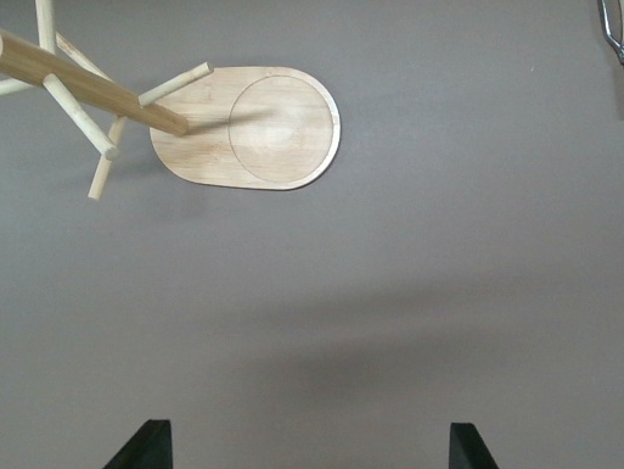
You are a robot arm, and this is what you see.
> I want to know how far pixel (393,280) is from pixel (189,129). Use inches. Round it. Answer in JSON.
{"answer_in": 11}
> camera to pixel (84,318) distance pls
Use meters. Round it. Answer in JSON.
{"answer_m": 0.59}
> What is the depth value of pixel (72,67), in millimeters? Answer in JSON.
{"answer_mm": 335}
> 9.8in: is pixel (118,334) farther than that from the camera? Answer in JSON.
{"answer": true}
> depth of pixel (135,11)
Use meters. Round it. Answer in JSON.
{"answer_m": 0.55}
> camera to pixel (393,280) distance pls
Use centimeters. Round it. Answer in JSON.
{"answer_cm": 55}
